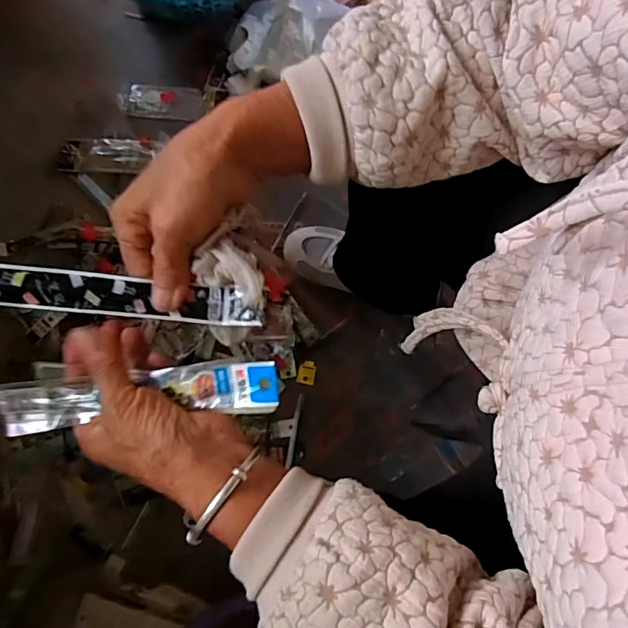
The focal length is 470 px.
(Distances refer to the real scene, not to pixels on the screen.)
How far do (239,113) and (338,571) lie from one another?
0.246 meters

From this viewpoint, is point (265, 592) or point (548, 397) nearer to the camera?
point (548, 397)

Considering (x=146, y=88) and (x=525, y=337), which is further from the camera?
(x=146, y=88)

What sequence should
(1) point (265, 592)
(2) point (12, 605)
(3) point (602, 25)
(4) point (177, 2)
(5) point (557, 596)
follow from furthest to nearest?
1. (4) point (177, 2)
2. (2) point (12, 605)
3. (1) point (265, 592)
4. (3) point (602, 25)
5. (5) point (557, 596)

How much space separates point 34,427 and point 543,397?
0.293 metres

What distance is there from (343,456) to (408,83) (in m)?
0.586

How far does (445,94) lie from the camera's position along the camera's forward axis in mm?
266

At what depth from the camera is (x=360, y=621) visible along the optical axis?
0.213 meters

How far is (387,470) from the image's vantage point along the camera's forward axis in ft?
2.363

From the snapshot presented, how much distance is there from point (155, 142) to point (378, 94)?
689mm

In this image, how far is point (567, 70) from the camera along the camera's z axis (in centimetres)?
23.7

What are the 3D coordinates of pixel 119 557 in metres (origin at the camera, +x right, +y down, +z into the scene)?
(-0.291, 0.365, 0.711)

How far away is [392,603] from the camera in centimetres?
21.7

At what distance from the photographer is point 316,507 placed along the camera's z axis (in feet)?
0.843

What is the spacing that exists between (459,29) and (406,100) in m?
0.058

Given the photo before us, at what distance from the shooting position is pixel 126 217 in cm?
28.2

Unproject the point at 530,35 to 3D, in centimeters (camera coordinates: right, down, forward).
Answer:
(11.4, -14.6, 24.9)

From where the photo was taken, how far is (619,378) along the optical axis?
0.165 metres

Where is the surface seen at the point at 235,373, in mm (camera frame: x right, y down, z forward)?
(-46, 35, 278)

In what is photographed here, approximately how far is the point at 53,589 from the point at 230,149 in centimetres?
75.7

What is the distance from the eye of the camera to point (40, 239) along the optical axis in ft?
2.695

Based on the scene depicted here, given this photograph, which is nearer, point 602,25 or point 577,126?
point 602,25

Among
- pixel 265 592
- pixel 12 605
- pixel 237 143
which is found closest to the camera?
pixel 265 592
